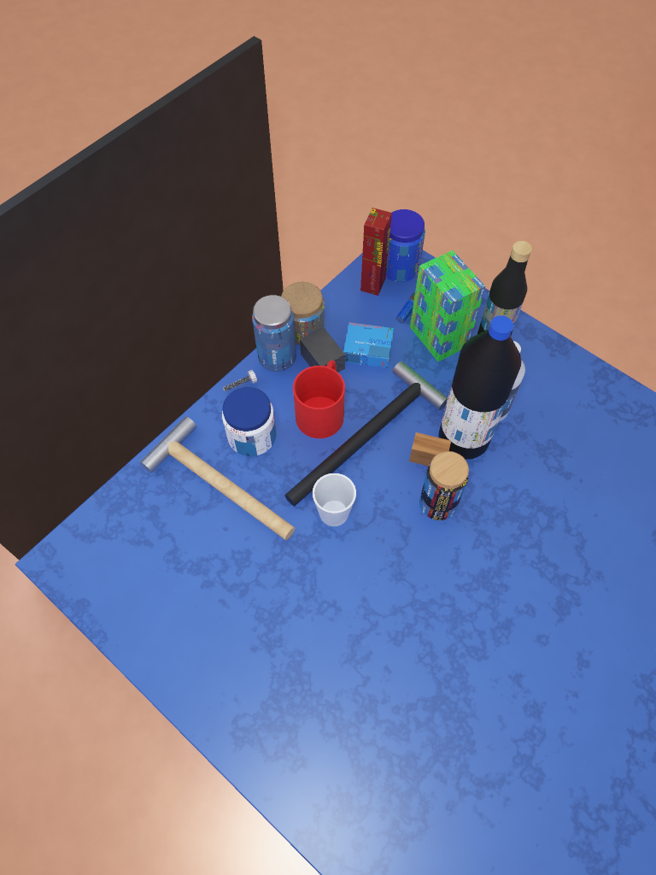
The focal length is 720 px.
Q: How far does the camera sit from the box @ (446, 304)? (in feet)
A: The range from the camera to the box @ (446, 304) is 3.9 feet.
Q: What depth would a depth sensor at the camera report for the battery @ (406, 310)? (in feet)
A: The range from the camera to the battery @ (406, 310) is 4.4 feet.
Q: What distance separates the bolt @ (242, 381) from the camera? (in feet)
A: From the viewpoint of this photo, the bolt @ (242, 381) is 4.2 feet away.
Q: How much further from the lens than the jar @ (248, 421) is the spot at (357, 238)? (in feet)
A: The depth offset of the spot at (357, 238) relative to the jar @ (248, 421) is 4.1 feet.
